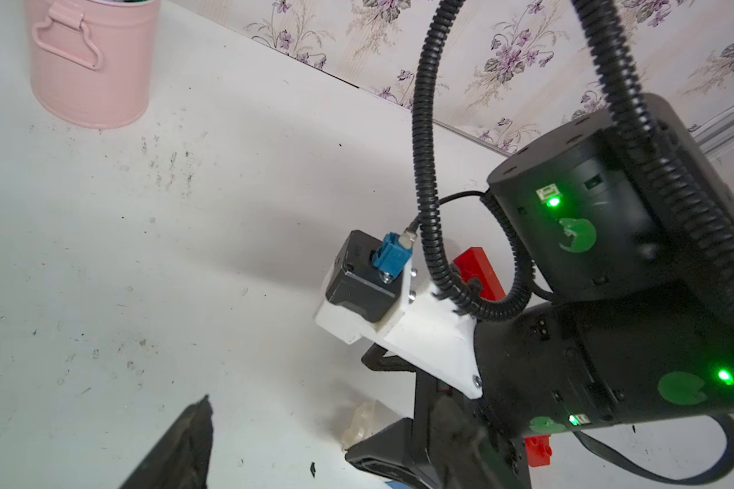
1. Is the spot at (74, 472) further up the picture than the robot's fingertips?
no
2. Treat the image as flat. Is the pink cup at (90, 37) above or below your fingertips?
above
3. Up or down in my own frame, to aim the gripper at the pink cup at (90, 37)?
up
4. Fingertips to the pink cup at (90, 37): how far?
28.7cm
